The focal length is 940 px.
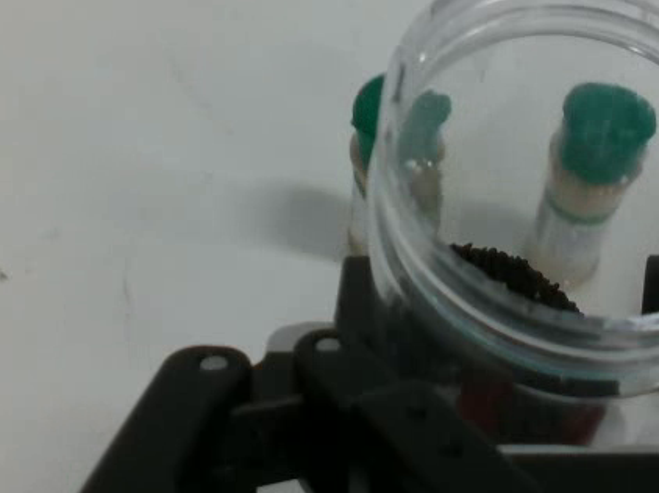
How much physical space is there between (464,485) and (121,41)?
1.493ft

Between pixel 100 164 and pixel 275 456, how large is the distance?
1.150 ft

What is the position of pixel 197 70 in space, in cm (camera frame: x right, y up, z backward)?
(-7.1, 9.4, -50.4)

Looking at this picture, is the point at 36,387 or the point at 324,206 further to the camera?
the point at 324,206

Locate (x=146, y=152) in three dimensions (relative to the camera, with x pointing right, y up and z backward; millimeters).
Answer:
(-91, 47, -474)

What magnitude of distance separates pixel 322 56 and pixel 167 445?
40.9cm

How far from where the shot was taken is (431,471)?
10.6cm

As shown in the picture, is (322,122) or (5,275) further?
(322,122)

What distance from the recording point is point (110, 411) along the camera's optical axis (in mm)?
397

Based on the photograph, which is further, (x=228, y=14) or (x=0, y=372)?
(x=228, y=14)

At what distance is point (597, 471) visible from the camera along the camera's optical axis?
11.6cm

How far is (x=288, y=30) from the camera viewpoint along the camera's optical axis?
1.710 feet

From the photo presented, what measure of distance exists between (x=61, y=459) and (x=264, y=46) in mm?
243

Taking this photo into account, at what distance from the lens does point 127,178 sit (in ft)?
1.523

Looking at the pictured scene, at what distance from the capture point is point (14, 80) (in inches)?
19.76

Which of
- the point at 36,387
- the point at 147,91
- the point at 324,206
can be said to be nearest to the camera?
the point at 36,387

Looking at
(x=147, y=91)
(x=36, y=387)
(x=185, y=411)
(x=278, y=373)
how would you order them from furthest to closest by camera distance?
(x=147, y=91) → (x=36, y=387) → (x=278, y=373) → (x=185, y=411)

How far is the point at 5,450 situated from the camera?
38.8cm

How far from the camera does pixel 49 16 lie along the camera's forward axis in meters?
0.529

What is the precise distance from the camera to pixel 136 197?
0.458 m

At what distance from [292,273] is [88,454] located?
0.377 feet

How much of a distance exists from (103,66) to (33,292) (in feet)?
0.463

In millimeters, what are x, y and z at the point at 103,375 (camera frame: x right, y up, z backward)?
(-94, -54, -406)
